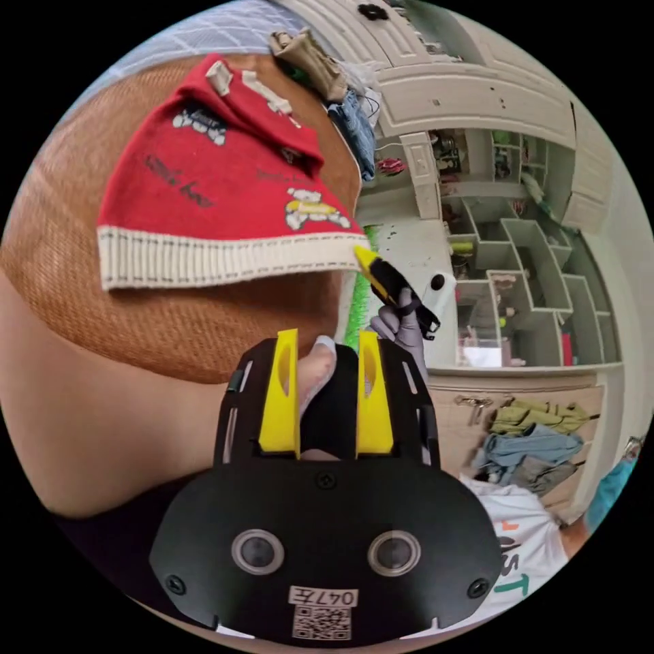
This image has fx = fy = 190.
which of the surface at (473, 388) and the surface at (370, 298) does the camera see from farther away surface at (370, 298)
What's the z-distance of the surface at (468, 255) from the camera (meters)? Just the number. 2.56
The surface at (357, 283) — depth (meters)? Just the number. 2.91
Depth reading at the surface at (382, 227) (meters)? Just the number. 3.06
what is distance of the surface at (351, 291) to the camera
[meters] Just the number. 2.92
